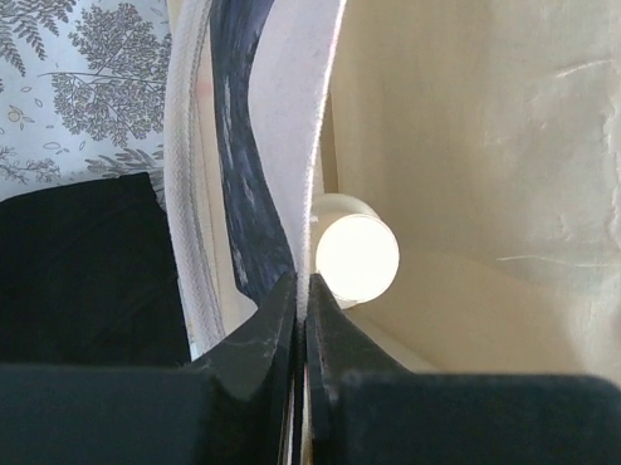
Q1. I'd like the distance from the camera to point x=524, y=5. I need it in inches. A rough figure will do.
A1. Around 9 inches.

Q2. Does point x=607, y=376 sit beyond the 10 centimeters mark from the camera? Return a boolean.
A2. true

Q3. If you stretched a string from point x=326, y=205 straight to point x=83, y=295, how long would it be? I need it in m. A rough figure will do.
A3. Best guess: 0.19 meters.

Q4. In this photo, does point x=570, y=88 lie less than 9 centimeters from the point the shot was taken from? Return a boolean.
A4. false

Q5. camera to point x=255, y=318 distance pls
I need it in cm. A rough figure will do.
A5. Its depth is about 10 centimeters.

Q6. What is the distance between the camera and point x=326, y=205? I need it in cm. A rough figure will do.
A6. Roughly 27 centimeters from the viewpoint.

